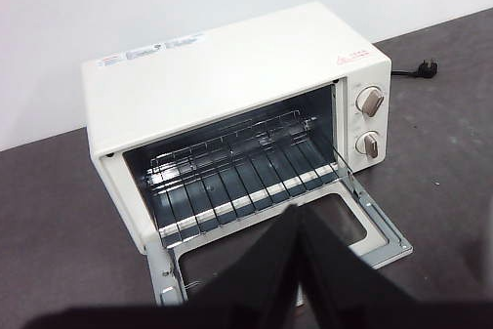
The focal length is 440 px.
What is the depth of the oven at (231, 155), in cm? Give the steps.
Real span ≈ 36.1 cm
Opposite edges: (101, 178), (386, 128)
Apparent span = √((386 - 101)² + (178 - 128)²) = 289 px
Distance from the camera = focal length · real span / apparent span = 440 · 36.1 / 289 = 55.0 cm
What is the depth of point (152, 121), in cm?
48.0
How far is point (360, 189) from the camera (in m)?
0.595
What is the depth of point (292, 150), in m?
0.678
